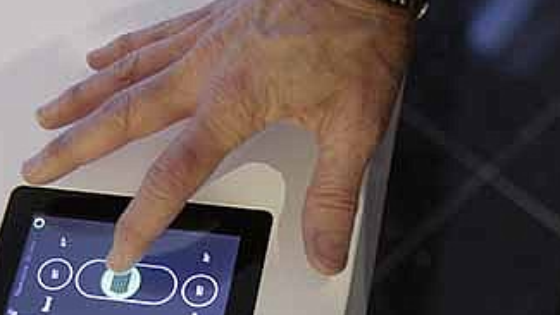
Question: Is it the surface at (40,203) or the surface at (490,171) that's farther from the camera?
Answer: the surface at (490,171)

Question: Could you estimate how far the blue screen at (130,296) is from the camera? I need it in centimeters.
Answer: 86.8 cm

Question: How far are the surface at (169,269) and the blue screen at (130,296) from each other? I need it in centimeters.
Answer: 2.6 cm

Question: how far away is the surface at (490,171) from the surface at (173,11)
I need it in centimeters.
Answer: 87.1 cm

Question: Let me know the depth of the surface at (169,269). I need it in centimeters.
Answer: 87.6 cm

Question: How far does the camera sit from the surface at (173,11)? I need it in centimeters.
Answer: 95.6 cm

